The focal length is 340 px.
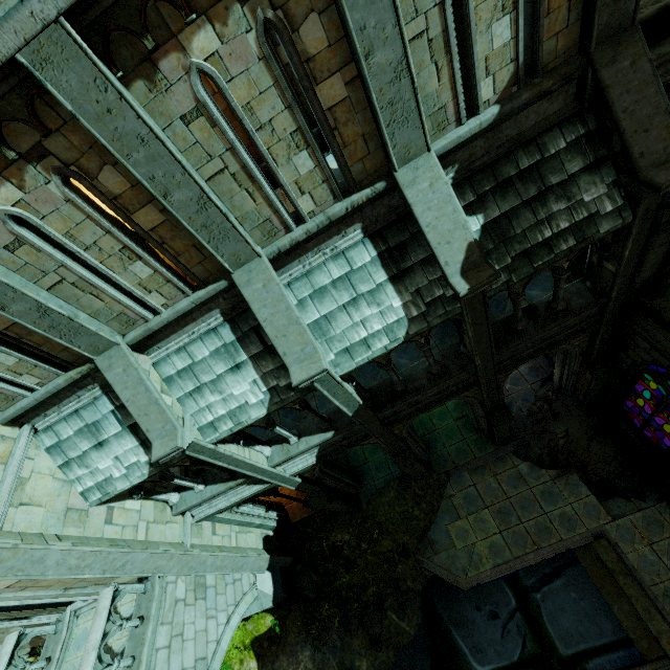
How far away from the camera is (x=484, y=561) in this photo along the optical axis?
36.3 feet

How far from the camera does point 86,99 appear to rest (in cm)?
374

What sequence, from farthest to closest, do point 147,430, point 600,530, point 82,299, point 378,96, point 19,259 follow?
point 600,530, point 147,430, point 82,299, point 19,259, point 378,96

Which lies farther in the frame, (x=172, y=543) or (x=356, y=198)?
(x=172, y=543)

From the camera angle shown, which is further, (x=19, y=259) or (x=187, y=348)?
(x=187, y=348)

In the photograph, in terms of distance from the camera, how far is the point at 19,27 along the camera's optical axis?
3234mm

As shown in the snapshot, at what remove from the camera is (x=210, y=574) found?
977 cm

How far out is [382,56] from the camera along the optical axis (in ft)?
13.8

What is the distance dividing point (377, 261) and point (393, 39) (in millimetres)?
3099

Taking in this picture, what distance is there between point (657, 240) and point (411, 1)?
590 centimetres

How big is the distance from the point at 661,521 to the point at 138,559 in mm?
14332

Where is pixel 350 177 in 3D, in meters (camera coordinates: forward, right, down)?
(5.42, 0.25, -2.55)

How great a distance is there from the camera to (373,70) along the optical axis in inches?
169

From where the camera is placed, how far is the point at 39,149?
413 cm

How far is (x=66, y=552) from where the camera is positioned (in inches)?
262

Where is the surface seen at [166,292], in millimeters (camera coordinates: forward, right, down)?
(6059, -3039, -767)

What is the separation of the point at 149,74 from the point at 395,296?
186 inches

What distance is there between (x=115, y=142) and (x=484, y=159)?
5.59m

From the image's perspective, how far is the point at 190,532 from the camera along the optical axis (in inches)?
384

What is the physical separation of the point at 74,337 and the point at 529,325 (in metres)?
9.47

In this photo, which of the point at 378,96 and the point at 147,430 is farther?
the point at 147,430

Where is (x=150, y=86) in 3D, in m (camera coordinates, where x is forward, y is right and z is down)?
(4.00, -2.20, -2.97)

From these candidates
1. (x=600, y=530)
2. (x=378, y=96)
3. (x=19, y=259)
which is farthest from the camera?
(x=600, y=530)
